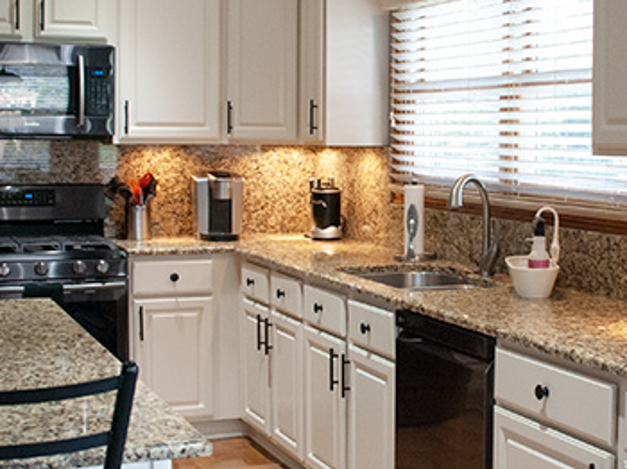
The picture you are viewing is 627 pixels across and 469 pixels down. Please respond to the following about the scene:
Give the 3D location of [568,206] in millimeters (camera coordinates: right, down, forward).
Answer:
(832, -90, 3710)

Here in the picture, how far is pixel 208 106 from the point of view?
17.5 ft

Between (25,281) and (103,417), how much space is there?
293cm

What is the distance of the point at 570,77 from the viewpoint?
369 centimetres

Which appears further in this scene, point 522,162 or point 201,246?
point 201,246

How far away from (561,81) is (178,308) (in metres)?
2.13

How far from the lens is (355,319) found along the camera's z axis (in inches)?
152

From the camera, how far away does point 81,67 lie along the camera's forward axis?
5.12 metres

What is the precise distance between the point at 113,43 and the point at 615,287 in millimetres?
2708

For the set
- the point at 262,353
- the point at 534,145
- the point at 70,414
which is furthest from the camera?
the point at 262,353

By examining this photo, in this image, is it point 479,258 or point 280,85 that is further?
point 280,85

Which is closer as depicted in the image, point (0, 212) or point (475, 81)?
point (475, 81)

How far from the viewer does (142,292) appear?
5.06 m

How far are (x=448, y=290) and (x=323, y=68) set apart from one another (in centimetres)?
161

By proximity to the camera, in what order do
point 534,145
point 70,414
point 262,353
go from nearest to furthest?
1. point 70,414
2. point 534,145
3. point 262,353

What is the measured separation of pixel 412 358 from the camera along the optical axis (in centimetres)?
345

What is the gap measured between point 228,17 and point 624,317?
2800mm

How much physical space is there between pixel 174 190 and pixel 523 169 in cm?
218

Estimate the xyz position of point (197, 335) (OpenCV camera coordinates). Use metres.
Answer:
(-0.50, 0.44, 5.14)

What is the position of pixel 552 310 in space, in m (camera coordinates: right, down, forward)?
(0.68, 0.22, 3.23)

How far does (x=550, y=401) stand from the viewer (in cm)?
275

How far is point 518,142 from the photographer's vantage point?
4.03 meters

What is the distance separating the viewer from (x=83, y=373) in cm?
244
